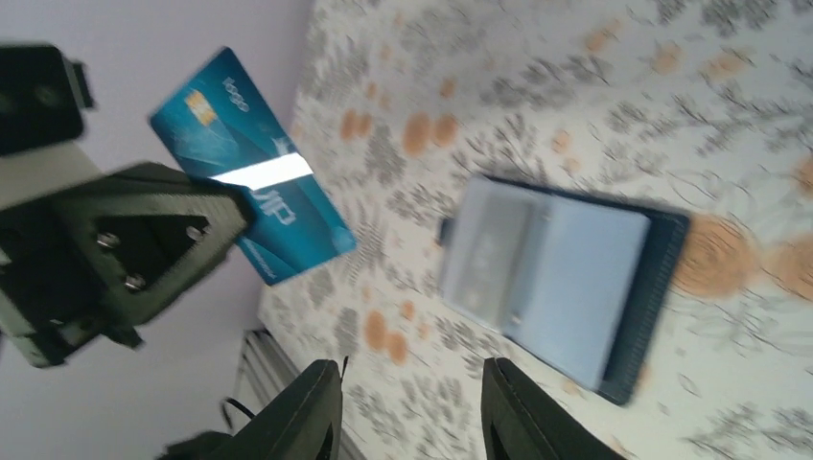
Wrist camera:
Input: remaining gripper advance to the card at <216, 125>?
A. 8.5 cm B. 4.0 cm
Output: A
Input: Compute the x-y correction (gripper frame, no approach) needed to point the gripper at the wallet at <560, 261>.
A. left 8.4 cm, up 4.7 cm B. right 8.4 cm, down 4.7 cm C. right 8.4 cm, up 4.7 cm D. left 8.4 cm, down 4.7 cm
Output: B
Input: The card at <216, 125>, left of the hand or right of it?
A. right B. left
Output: B
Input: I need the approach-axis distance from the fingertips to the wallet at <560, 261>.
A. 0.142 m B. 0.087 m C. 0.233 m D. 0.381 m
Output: A
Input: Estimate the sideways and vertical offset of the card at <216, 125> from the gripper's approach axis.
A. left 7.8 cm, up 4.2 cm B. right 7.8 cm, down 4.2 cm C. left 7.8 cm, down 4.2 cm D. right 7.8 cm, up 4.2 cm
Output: A
